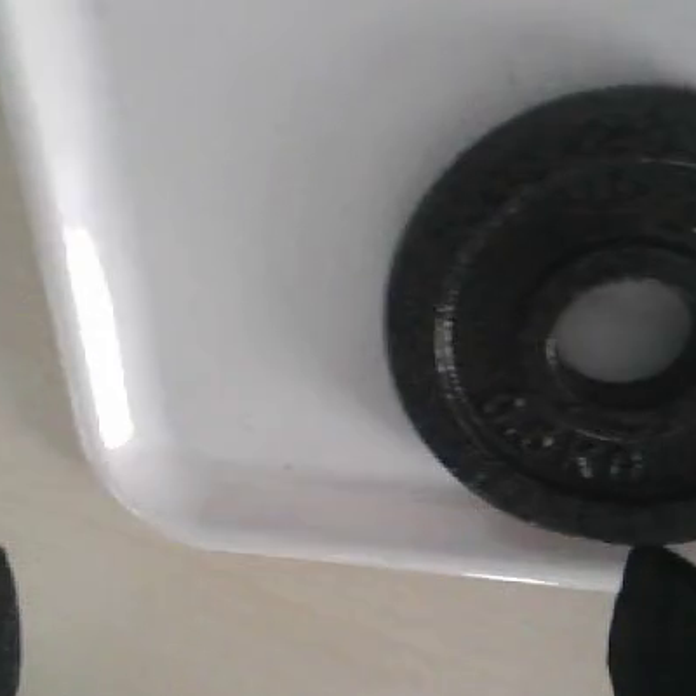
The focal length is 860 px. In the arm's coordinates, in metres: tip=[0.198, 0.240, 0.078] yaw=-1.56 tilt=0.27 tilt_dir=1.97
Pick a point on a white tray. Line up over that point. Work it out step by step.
White tray: at (230, 153)
Going straight down, the gripper lands at: (393, 394)
Gap right in the image ≈ -0.040 m
Gap up in the image ≈ 0.043 m
Image right, in the arm's axes = (cos(yaw), sin(yaw)) = (cos(-1.56), sin(-1.56)) = (0.011, -1.000)
Image up, in the arm's axes = (-sin(yaw), cos(yaw)) = (1.000, 0.011)
Move = gap right * image right + gap up * image up = -0.040 * (0.011, -1.000) + 0.043 * (1.000, 0.011) = (0.043, 0.040) m
New position = tip + move = (0.198, 0.240) + (0.043, 0.040) = (0.241, 0.280) m
Length of the move = sqrt(0.043^2 + 0.040^2) = 0.059 m
Lined up before the move (within 0.02 m)? 0.059 >= 0.02, so no
